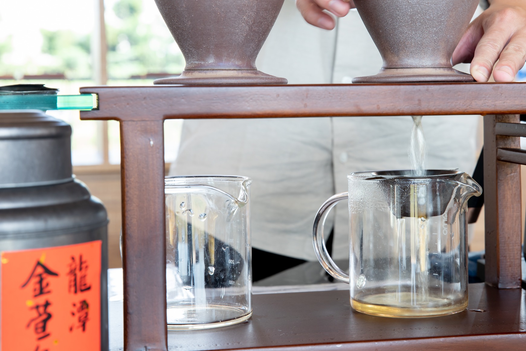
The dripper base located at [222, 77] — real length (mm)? 104 millimeters
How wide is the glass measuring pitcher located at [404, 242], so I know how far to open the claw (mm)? 133 millimeters
